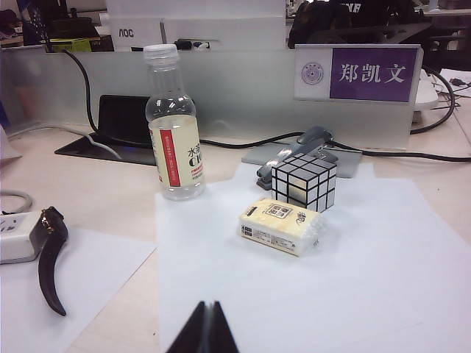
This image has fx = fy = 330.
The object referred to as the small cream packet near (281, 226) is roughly nine centimetres long.
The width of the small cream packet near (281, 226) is five centimetres.
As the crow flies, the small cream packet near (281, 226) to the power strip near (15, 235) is twenty-nine centimetres.
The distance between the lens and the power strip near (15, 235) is thirty-six centimetres.
